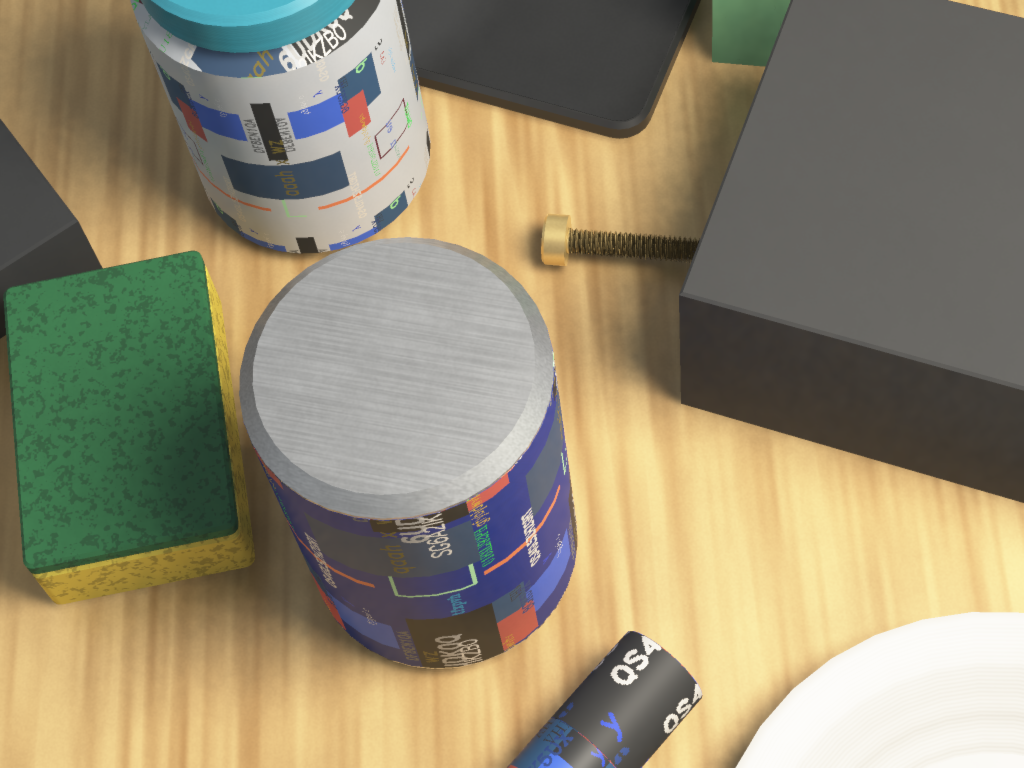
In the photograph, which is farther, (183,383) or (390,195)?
(390,195)

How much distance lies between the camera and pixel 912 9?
0.555 meters

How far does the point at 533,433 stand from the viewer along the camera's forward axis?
0.458m

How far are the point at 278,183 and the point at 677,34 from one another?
0.463ft

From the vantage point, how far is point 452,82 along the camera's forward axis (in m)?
0.627

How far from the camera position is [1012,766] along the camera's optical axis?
517mm

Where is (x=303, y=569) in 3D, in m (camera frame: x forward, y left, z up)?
(0.564, 0.058, -0.052)

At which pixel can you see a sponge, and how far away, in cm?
(125, 429), 55.5 cm

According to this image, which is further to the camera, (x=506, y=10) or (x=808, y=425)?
(x=506, y=10)

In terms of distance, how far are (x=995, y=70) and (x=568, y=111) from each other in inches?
5.33

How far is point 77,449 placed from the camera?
55.3 centimetres

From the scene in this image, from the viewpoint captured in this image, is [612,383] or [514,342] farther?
[612,383]

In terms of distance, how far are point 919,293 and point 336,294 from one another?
0.151 meters

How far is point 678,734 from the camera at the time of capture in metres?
0.533

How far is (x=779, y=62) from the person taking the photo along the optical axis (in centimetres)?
55.1

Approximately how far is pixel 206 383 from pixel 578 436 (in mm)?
106

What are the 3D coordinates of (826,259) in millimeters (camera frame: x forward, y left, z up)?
(521, -82, 32)

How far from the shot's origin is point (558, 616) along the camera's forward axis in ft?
1.807

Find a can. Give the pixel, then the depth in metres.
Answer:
[416, 447], 0.455 metres
